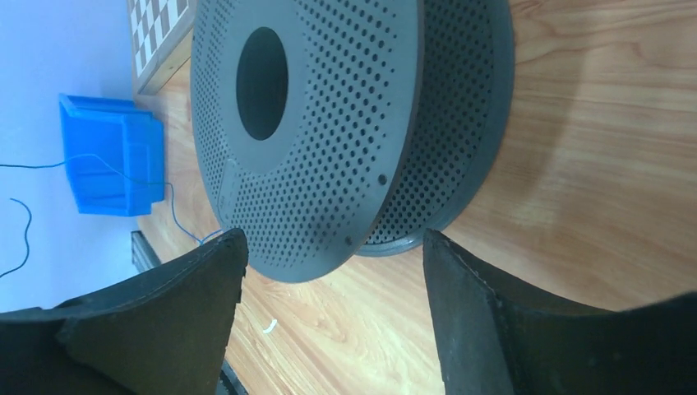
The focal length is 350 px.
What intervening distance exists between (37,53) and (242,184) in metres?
0.66

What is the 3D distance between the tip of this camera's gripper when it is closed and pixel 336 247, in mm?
10

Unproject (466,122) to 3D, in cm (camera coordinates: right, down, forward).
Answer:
(5.4, -3.3, 15.8)

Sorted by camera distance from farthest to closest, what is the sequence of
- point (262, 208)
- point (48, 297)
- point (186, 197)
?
point (48, 297) > point (186, 197) > point (262, 208)

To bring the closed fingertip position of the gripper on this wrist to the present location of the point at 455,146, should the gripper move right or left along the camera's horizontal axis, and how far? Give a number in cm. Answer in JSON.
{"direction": "right", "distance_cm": 5.8}

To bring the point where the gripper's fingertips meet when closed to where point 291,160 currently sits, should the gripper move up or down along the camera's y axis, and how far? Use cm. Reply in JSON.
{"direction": "up", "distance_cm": 3.3}

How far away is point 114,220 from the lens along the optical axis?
761mm

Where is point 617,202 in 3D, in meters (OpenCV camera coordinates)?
(0.096, 0.002, 0.123)

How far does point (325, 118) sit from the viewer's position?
13.5 cm

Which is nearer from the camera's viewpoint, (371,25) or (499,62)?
(371,25)

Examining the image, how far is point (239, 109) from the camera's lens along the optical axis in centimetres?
19.6

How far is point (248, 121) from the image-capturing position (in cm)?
19.4

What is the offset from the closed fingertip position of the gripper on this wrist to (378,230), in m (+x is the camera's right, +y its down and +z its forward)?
(0.025, 0.002, 0.053)

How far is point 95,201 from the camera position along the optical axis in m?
0.54

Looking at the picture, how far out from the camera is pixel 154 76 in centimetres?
47.5

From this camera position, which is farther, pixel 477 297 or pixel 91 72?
pixel 91 72

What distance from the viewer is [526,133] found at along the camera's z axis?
0.14 m

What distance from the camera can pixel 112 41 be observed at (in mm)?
649

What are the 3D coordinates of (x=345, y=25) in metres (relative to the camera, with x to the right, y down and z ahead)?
(0.000, -0.059, 0.122)

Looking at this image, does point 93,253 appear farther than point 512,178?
Yes

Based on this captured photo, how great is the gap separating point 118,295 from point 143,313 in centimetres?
1.0

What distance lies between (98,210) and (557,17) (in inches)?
23.57

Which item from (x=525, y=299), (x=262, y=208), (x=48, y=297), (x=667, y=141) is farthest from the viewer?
(x=48, y=297)

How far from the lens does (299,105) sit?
0.483 feet

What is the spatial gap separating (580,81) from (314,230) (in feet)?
0.38

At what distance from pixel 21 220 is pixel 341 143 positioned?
2.640 feet

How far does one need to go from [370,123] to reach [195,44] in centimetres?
17.3
